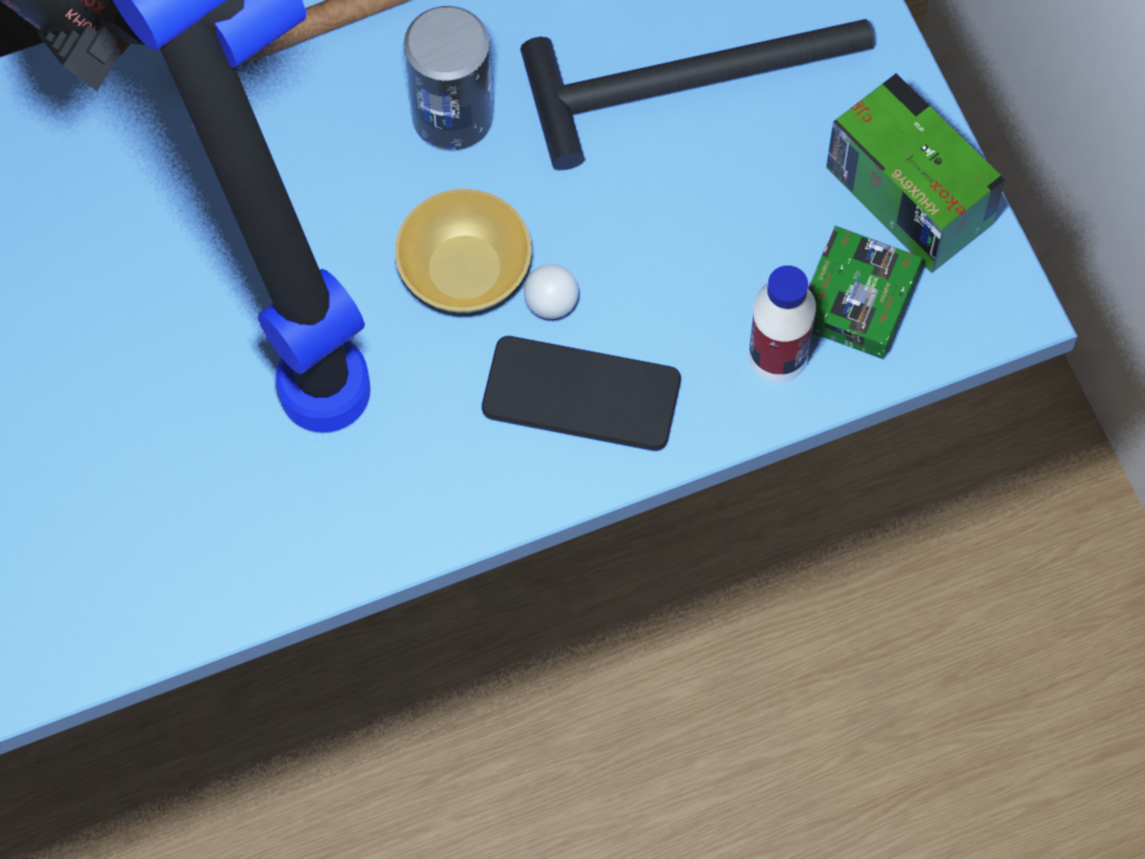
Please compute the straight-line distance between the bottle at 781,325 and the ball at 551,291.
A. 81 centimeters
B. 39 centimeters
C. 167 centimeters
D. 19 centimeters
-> D
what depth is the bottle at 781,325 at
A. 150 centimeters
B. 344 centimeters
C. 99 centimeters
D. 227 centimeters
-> D
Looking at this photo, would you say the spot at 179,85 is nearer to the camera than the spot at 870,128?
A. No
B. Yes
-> B
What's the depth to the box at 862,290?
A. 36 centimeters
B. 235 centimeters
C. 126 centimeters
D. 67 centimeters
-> B
